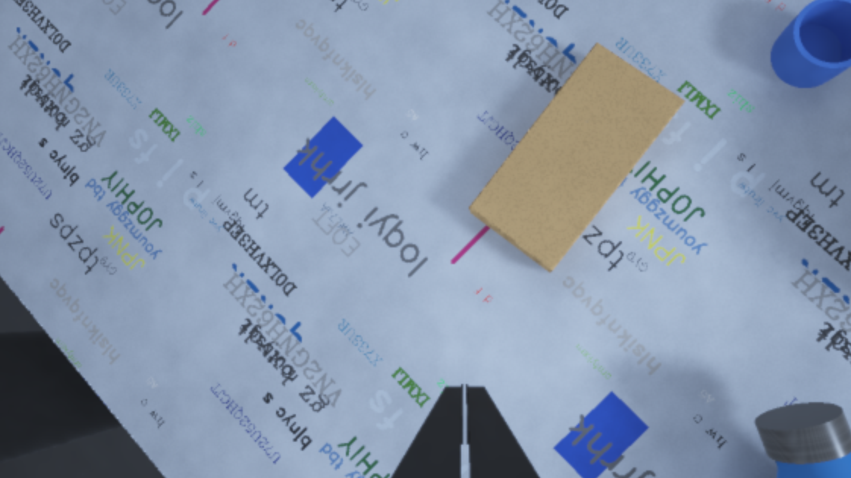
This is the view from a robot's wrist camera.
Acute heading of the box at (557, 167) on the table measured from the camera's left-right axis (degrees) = 51
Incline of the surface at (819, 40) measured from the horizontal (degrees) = 0
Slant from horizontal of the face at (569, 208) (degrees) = 0
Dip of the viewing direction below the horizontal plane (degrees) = 77
